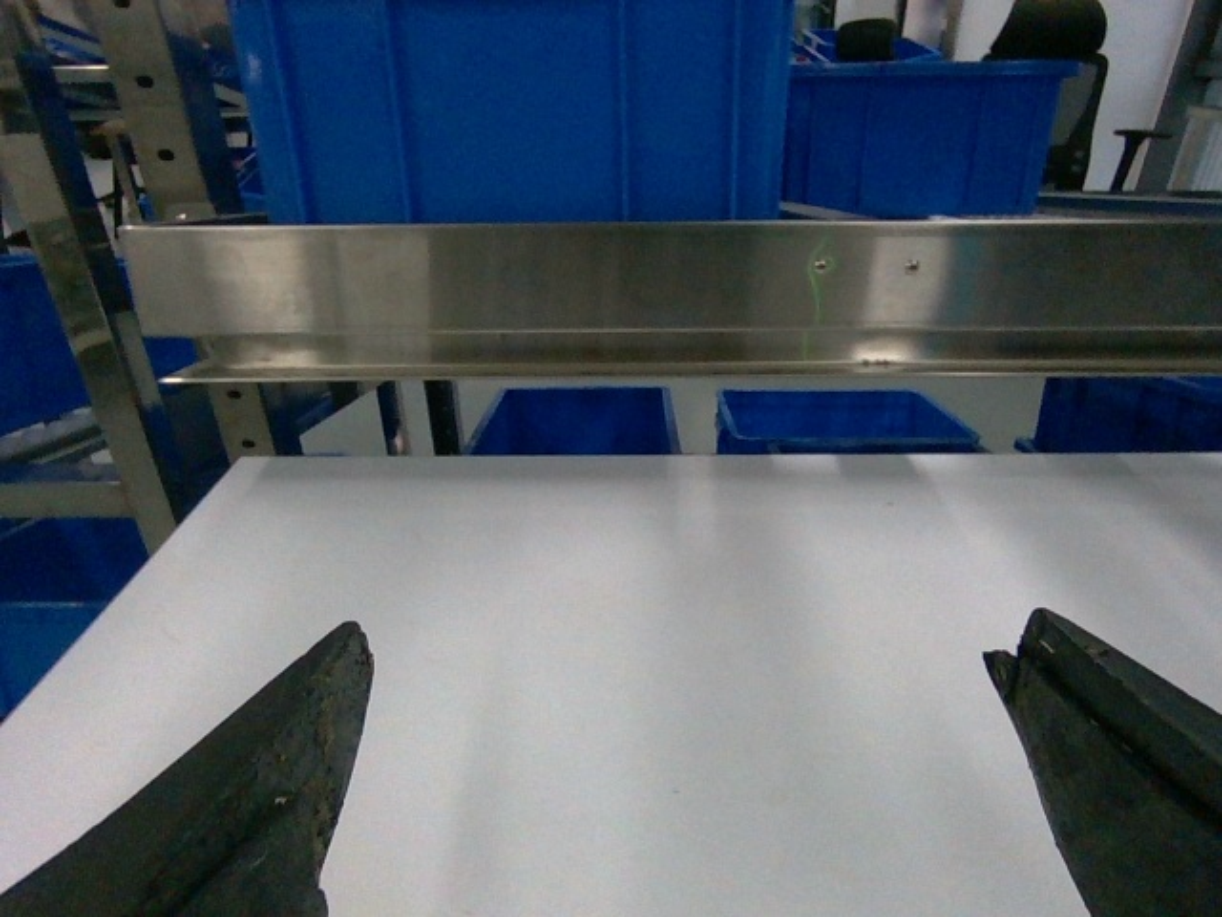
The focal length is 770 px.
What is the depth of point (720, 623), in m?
0.424
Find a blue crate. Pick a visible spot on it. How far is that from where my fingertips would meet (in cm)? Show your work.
Where the fingertips would meet: pixel (700, 650), depth ≈ 10.0 cm
Blue crate: pixel (401, 109), depth ≈ 45.2 cm
Forward = object depth − fingertip depth = 45.2 − 10.0 = 35.2 cm
Right of the fingertips ≈ -14.6 cm
Down from the fingertips ≈ -23.9 cm
Distance = √(forward² + right² + down²) = √(35.2² + (-14.6)² + (-23.9)²) = 45.0 cm
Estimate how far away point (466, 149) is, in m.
0.462
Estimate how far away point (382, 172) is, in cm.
46.6
